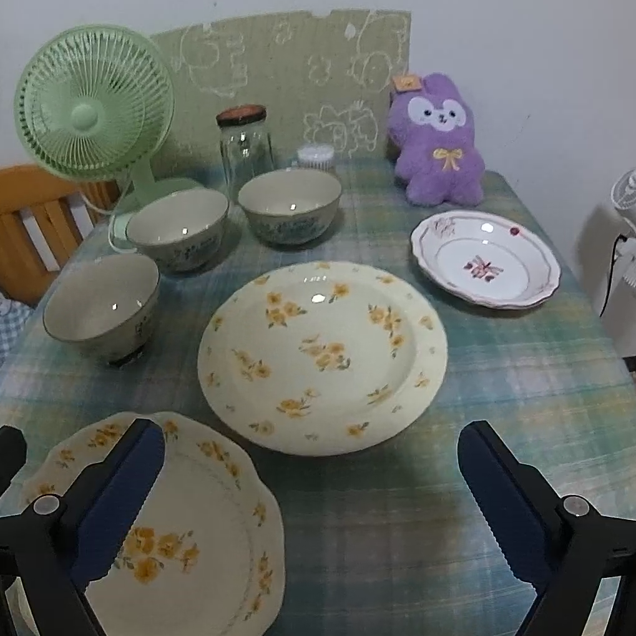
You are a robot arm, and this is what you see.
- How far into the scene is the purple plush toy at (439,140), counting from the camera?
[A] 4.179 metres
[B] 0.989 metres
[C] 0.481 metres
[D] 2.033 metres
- [C] 0.481 metres
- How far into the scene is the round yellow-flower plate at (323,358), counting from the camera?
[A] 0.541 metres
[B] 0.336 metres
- [B] 0.336 metres
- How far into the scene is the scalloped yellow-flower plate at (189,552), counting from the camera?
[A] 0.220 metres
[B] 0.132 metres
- [A] 0.220 metres
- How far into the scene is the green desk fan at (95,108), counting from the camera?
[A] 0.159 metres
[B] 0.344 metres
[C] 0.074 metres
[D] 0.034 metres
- [B] 0.344 metres
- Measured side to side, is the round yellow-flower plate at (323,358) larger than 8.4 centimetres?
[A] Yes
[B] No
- [A] Yes
